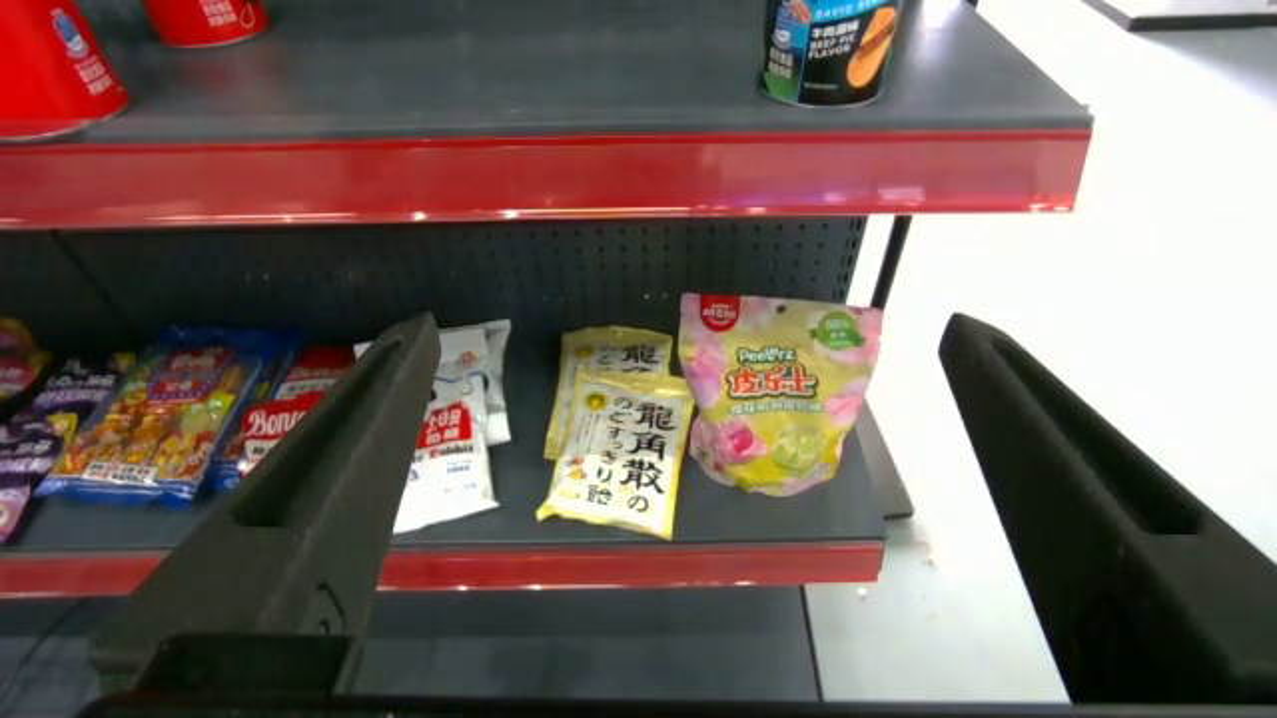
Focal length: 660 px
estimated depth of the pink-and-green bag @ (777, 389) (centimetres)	62.7
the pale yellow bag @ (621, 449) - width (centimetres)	12.4
